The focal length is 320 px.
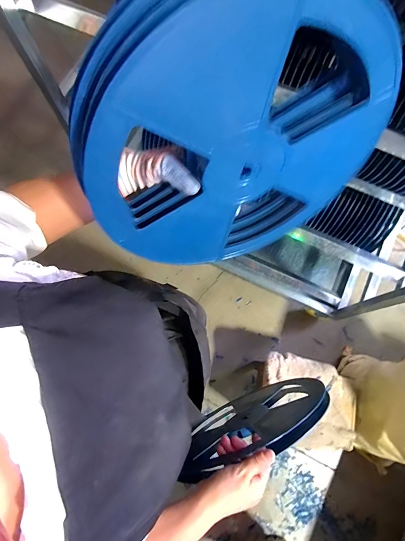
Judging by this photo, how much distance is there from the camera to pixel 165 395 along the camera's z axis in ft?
1.100

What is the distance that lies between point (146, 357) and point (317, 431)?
0.920 metres

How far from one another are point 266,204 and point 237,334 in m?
0.982

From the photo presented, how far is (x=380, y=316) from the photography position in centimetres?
144.3

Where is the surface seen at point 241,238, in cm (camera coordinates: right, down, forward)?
(5.7, -4.7, 46.6)

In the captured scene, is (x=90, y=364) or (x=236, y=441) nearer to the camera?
(x=90, y=364)

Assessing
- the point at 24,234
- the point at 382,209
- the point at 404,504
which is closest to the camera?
the point at 24,234

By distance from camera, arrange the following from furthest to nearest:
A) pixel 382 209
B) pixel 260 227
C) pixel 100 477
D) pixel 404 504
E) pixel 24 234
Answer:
pixel 404 504
pixel 382 209
pixel 260 227
pixel 24 234
pixel 100 477

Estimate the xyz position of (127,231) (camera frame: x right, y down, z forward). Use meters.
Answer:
(-0.085, -0.044, 0.360)

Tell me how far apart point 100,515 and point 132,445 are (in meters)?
0.054

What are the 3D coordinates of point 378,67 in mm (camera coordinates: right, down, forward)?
(161, -186, 293)

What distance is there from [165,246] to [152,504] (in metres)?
0.270

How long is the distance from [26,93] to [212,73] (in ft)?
5.512

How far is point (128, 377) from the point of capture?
0.294m

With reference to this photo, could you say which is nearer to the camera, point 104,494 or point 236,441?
point 104,494

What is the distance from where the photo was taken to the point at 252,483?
436 mm

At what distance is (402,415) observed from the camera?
0.914m

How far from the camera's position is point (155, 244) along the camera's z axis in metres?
0.396

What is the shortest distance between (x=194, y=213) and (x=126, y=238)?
0.277ft

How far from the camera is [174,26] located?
20.9 cm

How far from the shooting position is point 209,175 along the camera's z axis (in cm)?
33.0

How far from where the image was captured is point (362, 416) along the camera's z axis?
41.84 inches

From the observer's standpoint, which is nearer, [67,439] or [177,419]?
[67,439]
